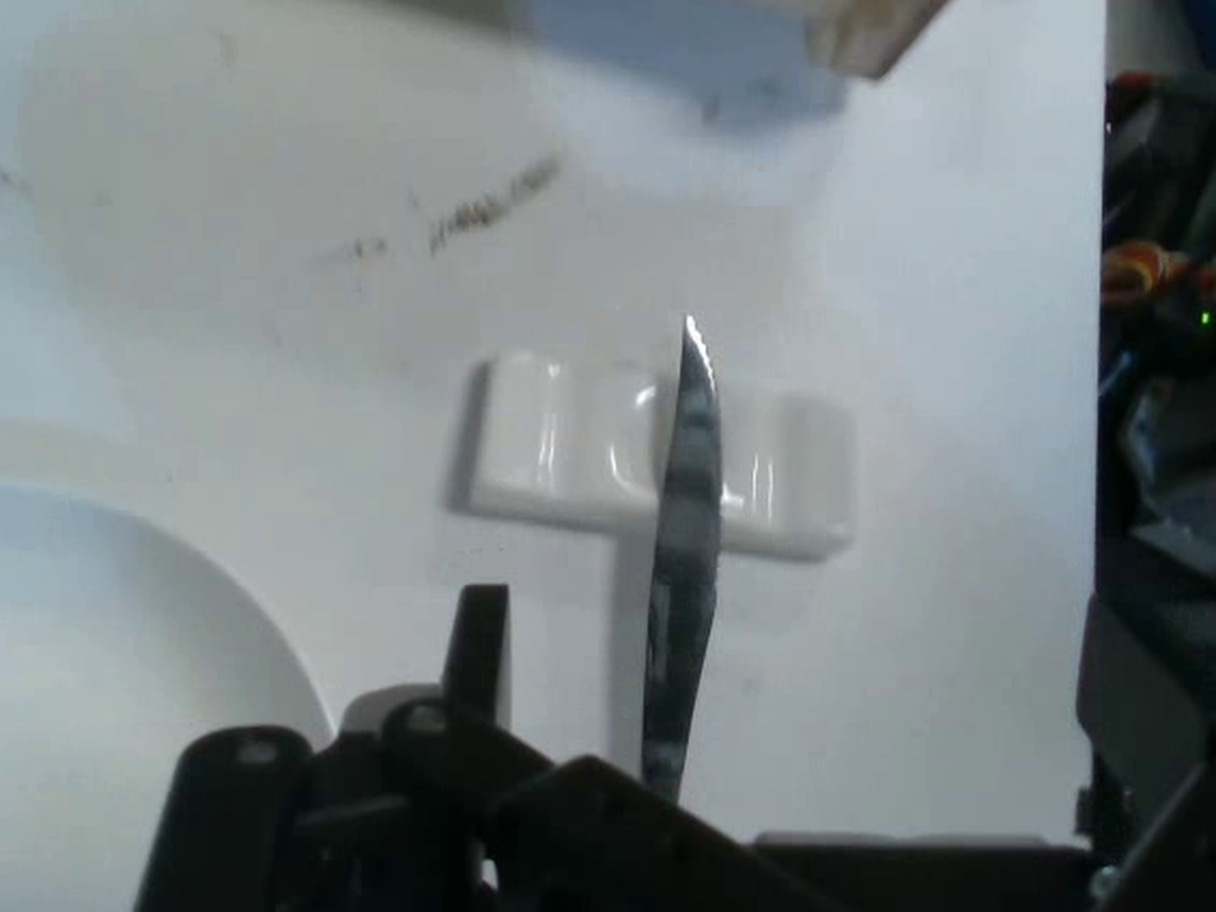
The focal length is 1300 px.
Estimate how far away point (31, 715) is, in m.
0.313
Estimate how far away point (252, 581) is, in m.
0.334
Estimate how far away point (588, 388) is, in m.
0.347
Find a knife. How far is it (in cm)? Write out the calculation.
Position in the image: (691, 487)
Endpoints: (655, 556), (715, 562)
Size in the image = √((715 - 655)² + (562 - 556)²) = 60 px
True size ≈ 1.6 cm
Distance = focal length · true size / size in the image = 1300 · 1.6 / 60 = 34.7 cm
